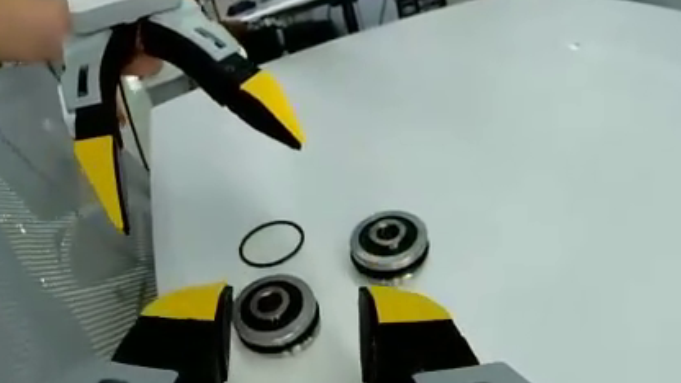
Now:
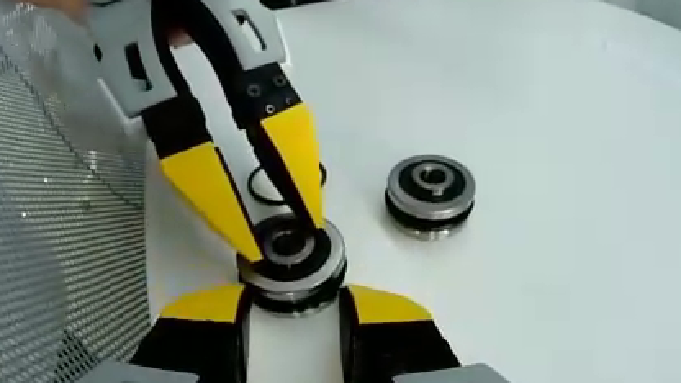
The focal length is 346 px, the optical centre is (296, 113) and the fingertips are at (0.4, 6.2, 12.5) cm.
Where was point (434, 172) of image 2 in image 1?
[389, 228]
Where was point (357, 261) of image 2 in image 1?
[328, 311]
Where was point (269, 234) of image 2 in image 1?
[254, 295]
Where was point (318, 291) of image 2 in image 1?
[294, 338]
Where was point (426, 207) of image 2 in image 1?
[385, 260]
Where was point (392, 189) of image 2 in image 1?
[354, 250]
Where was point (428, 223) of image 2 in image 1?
[390, 273]
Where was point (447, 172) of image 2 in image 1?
[401, 226]
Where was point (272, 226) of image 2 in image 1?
[257, 288]
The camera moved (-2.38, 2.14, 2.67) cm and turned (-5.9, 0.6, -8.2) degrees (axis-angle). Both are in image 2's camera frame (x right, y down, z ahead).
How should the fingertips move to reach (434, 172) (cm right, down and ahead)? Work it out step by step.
Same point in image 1: (389, 228)
Lens distortion: small
Corrected for the turn = (389, 228) rotated by (5.9, -0.6, 8.2) degrees = (368, 201)
Shift in x = 368 - 434 = -66 px
Pixels from centre = 368 - 296 = 72 px
Depth = (focal length × move right - pixels from centre × move ahead) / shift = (346 × (-2.38) - 72 × 2.67) / (-66) = (-823.48 - 192.24) / (-66) = -1015.72 / (-66) = 15.4 cm
Right of the camera ≈ 6.6 cm
Down from the camera ≈ 2.9 cm
From the fingertips = (right, down, depth) - fingertips = (6.6, 2.9, 15.4) - (0.4, 6.2, 12.5) = (6.2, -3.3, 2.9) cm
Between the fingers? no
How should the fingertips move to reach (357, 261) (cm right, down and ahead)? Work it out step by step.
Same point in image 1: (328, 311)
Lens distortion: noticeable, but triangulation still works here
Corrected for the turn = (328, 311) rotated by (5.9, -0.6, 8.2) degrees = (298, 268)
Shift in x = 298 - 357 = -59 px
Pixels from centre = 298 - 296 = 2 px
Depth = (focal length × move right - pixels from centre × move ahead) / shift = (346 × (-2.38) - 2 × 2.67) / (-59) = (-823.48 - 5.34) / (-59) = -828.82 / (-59) = 14.0 cm
Right of the camera ≈ 2.7 cm
Down from the camera ≈ 6.5 cm
From the fingertips = (right, down, depth) - fingertips = (2.7, 6.5, 14.0) - (0.4, 6.2, 12.5) = (2.3, 0.3, 1.5) cm
Between the fingers? maybe
